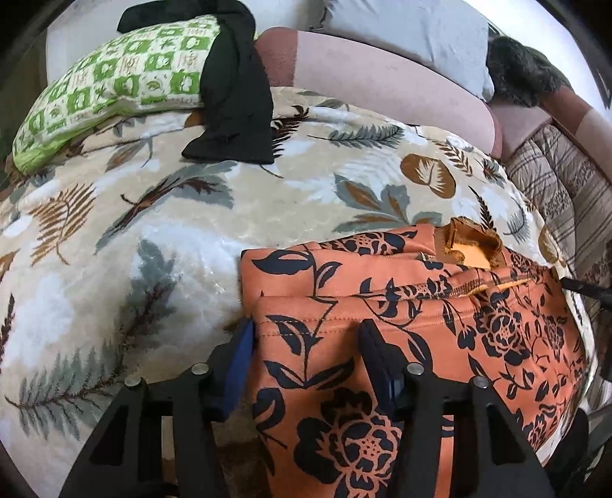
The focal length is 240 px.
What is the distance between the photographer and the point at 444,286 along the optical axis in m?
0.160

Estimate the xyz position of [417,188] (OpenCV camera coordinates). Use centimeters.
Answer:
(17.0, -11.3, 31.4)

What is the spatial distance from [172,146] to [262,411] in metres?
0.322

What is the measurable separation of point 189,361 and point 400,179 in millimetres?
343

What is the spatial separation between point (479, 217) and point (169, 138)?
509 millimetres

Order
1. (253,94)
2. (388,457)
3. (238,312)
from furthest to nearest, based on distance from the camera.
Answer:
(253,94) > (238,312) > (388,457)

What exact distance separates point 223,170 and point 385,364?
239 millimetres

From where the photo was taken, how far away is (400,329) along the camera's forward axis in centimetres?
12.8

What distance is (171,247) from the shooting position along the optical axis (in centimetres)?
14.0

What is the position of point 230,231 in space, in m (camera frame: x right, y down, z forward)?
(-0.061, -0.026, 0.185)

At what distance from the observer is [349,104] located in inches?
16.31

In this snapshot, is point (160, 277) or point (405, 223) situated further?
point (405, 223)

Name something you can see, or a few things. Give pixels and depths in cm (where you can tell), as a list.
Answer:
- long pink bolster (382, 80): 39.1 cm
- green-and-white patterned pillow (114, 88)
- grey pillow (413, 30)

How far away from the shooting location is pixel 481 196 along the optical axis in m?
0.371

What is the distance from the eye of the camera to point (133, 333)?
0.109m

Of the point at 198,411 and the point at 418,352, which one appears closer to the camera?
the point at 198,411

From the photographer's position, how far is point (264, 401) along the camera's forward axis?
9.7 cm

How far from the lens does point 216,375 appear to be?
0.072m
